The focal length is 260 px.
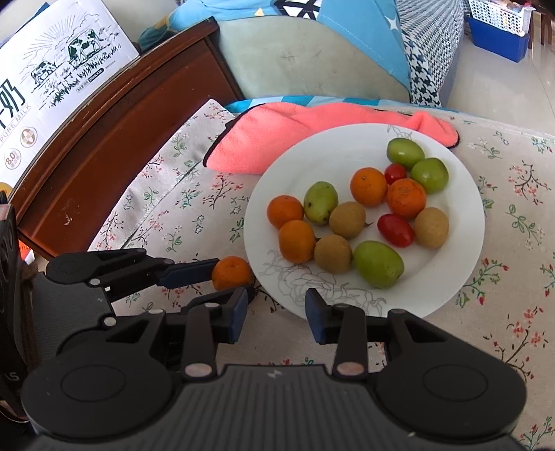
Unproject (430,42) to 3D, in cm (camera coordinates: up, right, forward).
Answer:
(42.9, 35.3, 37.5)

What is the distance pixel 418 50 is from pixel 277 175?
32.2 centimetres

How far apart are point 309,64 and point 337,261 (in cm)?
31.9

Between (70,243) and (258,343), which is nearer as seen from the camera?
(258,343)

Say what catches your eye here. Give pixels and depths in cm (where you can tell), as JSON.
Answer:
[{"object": "white milk carton box", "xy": [45, 90]}, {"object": "dark wooden ledge", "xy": [114, 139], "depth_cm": 31.3}]

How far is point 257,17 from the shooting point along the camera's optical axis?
0.292m

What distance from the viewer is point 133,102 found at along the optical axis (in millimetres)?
312

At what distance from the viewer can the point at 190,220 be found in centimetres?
29.2

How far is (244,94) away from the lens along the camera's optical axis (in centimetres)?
47.0

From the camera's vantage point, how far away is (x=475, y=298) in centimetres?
13.9

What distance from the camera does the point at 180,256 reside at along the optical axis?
0.266 meters

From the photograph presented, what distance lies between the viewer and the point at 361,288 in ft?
0.558

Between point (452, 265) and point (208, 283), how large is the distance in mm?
205

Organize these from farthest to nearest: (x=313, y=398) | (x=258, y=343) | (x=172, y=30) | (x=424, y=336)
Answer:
(x=172, y=30)
(x=258, y=343)
(x=424, y=336)
(x=313, y=398)

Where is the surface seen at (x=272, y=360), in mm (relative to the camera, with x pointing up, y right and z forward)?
(-93, -1, 172)

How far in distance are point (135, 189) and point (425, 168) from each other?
36.8 centimetres

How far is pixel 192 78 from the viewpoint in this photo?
1.222 feet

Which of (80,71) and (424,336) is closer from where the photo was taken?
(424,336)
